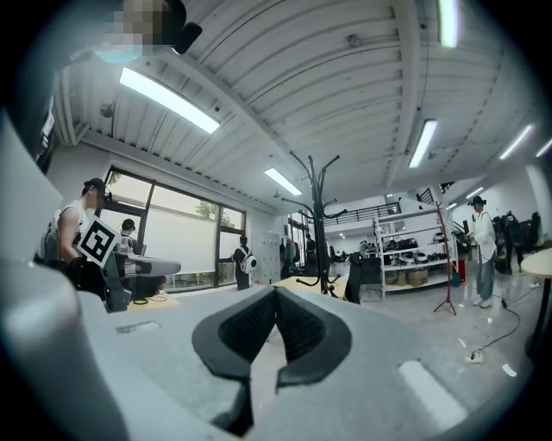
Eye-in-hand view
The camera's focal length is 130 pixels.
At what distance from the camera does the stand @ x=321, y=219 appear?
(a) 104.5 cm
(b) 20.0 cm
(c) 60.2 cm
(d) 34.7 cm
c
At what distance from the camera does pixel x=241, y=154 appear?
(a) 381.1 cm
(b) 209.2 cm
b
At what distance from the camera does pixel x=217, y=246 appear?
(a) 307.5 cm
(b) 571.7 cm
a
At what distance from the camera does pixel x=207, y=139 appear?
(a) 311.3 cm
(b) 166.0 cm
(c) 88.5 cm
b
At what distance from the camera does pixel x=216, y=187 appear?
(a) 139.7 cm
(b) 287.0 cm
b
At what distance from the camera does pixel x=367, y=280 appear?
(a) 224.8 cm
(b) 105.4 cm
a
